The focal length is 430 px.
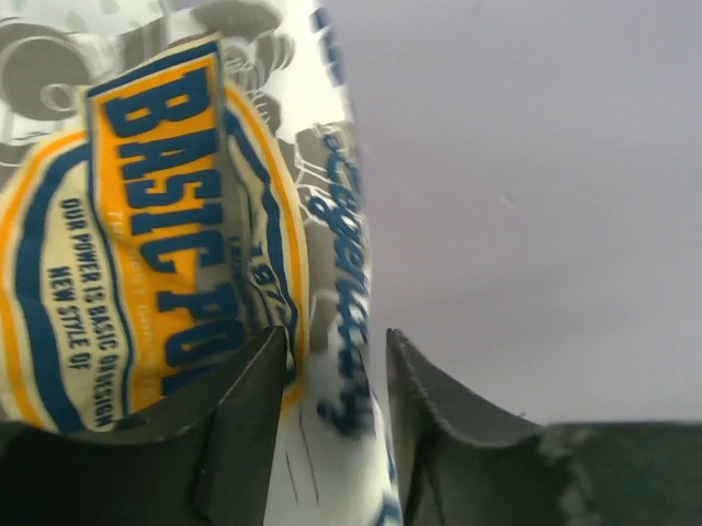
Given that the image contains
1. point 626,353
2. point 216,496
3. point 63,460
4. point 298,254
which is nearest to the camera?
point 63,460

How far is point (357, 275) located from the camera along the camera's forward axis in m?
0.146

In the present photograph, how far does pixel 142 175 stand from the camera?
7.17 inches

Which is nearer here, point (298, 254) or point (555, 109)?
point (298, 254)

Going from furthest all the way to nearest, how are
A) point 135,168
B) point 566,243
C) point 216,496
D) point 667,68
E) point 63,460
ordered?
point 566,243 > point 667,68 > point 135,168 > point 216,496 > point 63,460

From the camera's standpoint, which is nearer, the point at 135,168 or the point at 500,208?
the point at 135,168

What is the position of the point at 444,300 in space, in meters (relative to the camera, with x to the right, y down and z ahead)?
(0.069, 0.027, 0.339)

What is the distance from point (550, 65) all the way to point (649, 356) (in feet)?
0.708

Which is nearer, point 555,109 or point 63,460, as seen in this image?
point 63,460

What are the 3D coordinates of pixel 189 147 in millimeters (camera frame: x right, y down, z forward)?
(-71, -50, 178)

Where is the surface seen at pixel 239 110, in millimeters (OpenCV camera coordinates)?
(-45, -59, 162)

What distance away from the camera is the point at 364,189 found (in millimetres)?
316

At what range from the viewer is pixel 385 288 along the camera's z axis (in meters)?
0.351

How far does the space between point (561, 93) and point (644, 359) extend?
20.0 cm

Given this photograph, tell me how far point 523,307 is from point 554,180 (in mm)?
98

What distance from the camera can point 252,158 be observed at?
158 millimetres

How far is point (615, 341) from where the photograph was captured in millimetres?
308

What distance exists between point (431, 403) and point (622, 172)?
24.4cm

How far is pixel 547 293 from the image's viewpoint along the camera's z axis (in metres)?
0.308

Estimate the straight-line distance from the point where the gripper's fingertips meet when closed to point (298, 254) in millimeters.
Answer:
31

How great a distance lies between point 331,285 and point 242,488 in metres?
0.070

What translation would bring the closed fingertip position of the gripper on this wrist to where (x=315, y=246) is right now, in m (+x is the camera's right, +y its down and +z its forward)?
(-0.007, -0.032, 0.000)

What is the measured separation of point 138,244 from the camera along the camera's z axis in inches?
7.03

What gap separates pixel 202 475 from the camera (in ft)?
0.218

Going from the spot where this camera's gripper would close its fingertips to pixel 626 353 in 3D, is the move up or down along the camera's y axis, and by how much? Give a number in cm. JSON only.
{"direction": "down", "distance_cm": 3.9}

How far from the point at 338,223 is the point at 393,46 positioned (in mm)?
174

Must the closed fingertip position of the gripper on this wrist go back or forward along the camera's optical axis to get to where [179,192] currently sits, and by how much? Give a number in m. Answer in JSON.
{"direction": "forward", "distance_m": 0.031}
